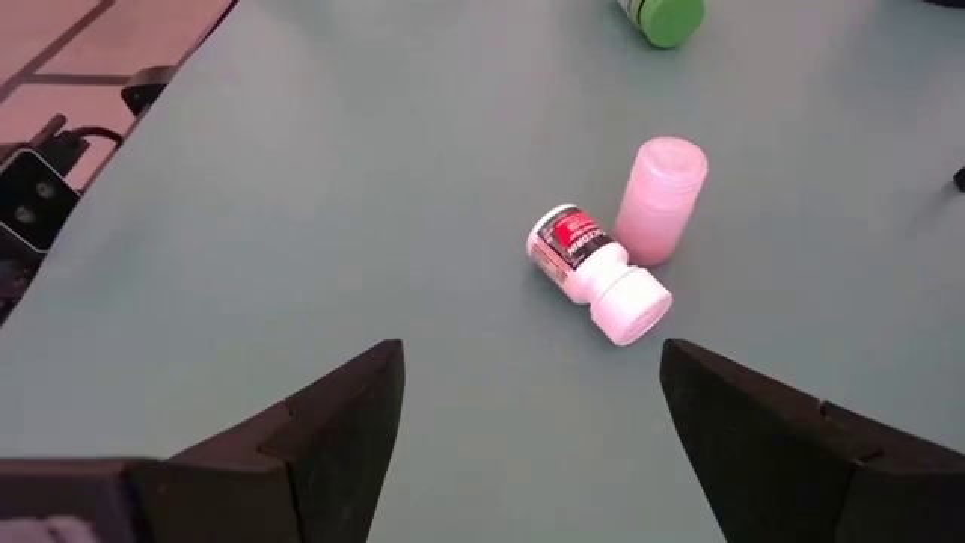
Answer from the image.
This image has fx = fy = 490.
Suppose the white cap seen at column 631, row 306 moved straight down the image without any sideways drift. Would it end up in the left half of the frame?
no
If this photo were flipped horizontally, which side would the white cap seen at column 631, row 306 be on, left or right?
left
